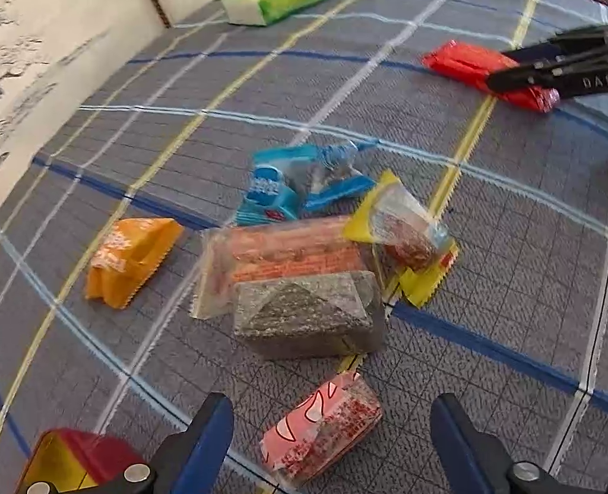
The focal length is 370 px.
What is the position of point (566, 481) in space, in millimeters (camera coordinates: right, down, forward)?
(117, 100, 106)

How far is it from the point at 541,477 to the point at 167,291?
0.210 meters

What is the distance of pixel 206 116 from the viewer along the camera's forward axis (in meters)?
0.307

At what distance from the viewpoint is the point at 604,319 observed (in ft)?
0.457

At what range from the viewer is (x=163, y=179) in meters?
0.274

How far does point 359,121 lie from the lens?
253 mm

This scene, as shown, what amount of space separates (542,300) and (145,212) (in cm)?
26.7

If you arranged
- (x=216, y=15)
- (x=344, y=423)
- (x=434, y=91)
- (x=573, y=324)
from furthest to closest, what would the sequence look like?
(x=216, y=15), (x=434, y=91), (x=573, y=324), (x=344, y=423)

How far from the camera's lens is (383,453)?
5.43 inches

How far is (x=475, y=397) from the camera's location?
0.140 m

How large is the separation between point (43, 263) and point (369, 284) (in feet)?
0.967

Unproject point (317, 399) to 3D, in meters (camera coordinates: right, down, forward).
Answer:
(0.005, 0.057, 0.128)

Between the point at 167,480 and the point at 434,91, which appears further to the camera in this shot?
the point at 434,91

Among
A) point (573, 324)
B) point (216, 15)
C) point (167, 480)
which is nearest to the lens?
point (167, 480)

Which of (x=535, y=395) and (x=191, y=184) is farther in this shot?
(x=191, y=184)

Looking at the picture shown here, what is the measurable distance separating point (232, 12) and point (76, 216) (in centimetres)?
33.2

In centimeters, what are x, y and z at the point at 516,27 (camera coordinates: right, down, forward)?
(22.6, -25.9, 30.5)

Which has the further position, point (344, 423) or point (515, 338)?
point (515, 338)

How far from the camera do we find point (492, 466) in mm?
65

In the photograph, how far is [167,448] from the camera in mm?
79

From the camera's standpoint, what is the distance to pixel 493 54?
245 mm

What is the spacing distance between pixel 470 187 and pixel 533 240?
5.0 cm

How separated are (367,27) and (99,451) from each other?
1.396ft
